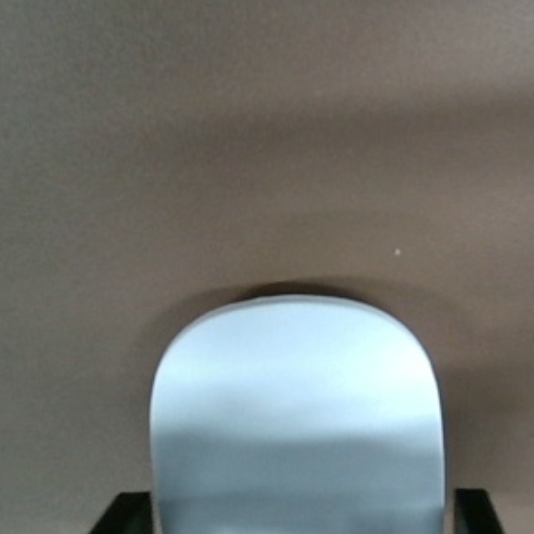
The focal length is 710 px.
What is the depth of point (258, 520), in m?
0.14
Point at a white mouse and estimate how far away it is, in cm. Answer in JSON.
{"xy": [296, 435], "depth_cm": 13.9}
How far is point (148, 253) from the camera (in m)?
0.13
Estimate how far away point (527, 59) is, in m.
0.12
